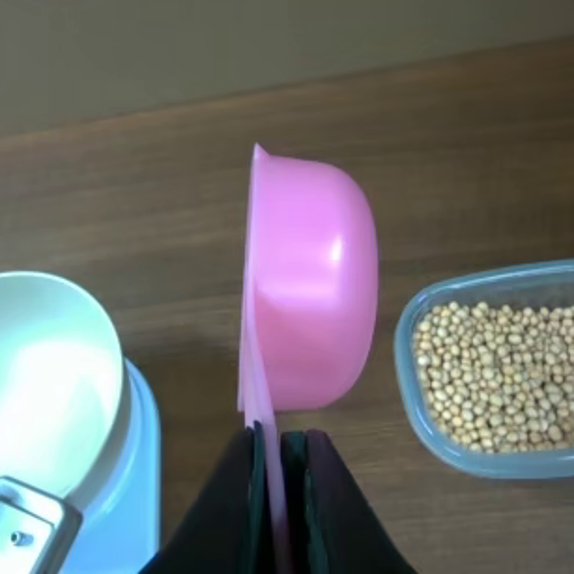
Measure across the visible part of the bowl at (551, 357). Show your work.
Actual span ~ 12.2 cm
Opposite edges: (538, 265), (568, 476)
Apparent span = sqrt((568 - 538)**2 + (476 - 265)**2) = 213 px
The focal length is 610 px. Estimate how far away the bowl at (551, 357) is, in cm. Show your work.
Depth = focal length * actual span / apparent span = 610 * 12.2 / 213 = 34.9 cm
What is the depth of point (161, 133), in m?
0.60
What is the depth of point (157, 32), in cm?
54.9
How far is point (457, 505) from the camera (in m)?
0.37
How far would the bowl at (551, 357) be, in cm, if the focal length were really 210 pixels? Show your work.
Depth = focal length * actual span / apparent span = 210 * 12.2 / 213 = 12.0 cm
